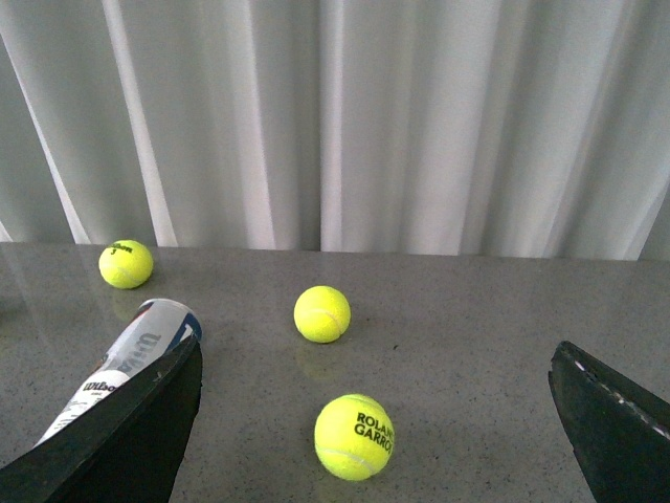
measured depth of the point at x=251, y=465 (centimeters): 37
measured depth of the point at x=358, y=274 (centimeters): 67
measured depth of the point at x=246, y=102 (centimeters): 59
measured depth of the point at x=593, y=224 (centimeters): 72
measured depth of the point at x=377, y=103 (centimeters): 60
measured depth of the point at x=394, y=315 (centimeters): 57
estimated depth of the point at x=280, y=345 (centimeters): 51
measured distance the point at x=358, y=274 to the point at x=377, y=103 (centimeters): 26
